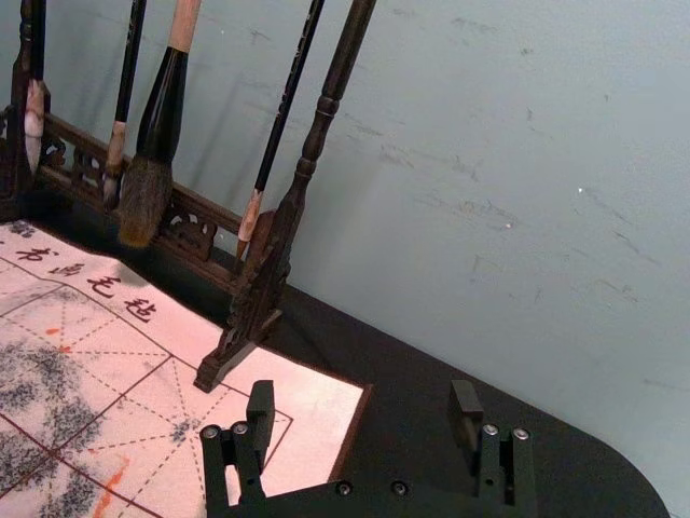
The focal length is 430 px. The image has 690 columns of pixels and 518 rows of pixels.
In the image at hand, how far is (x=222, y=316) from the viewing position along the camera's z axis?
14.45 inches

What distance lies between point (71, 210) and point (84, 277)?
0.125m

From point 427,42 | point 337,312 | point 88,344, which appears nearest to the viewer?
point 88,344

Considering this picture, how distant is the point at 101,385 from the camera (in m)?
0.267

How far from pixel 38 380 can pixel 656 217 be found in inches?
18.05

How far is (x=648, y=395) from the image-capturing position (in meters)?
0.390

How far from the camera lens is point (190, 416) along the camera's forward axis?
0.272m

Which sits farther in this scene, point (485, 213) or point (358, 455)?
point (485, 213)

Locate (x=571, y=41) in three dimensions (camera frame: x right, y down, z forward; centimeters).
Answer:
(17.5, -16.6, 32.0)

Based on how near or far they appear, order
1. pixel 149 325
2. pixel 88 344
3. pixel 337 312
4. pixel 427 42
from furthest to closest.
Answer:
1. pixel 337 312
2. pixel 427 42
3. pixel 149 325
4. pixel 88 344

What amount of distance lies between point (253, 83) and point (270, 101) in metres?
0.023

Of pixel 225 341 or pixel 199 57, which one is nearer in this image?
pixel 225 341

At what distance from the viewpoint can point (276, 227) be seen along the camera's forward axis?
0.947 ft

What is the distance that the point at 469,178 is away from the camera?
1.224 feet

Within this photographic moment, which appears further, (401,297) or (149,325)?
(401,297)

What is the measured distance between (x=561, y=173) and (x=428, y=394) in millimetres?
220

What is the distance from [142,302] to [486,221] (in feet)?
0.987

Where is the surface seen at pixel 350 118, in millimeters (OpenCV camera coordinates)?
(8, -128, 386)

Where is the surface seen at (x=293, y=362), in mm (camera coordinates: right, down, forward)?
(-39, 84, 345)

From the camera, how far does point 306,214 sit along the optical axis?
16.80 inches

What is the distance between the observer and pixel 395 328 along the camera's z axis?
437 millimetres

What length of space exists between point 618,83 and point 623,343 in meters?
0.224

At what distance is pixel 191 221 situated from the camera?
0.322 m
